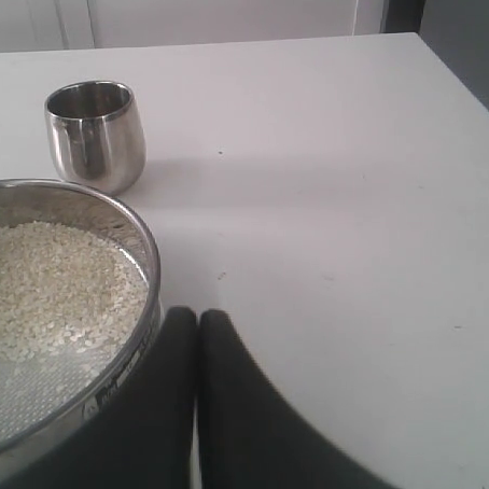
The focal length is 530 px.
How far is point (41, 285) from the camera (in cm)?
33.0
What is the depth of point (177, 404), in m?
0.079
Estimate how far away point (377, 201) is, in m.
0.412
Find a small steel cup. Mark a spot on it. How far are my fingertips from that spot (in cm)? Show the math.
Where the fingertips would meet: at (195, 348), depth ~ 12.0 cm
Small steel cup: at (105, 136), depth ~ 39.5 cm
Forward = object depth - fingertip depth = 39.5 - 12.0 = 27.5 cm
Right of the fingertips ~ -6.9 cm
Down from the fingertips ~ -8.5 cm
Straight-line distance = sqrt(forward**2 + right**2 + down**2) = sqrt(27.5**2 + (-6.9)**2 + (-8.5)**2) = 29.6 cm
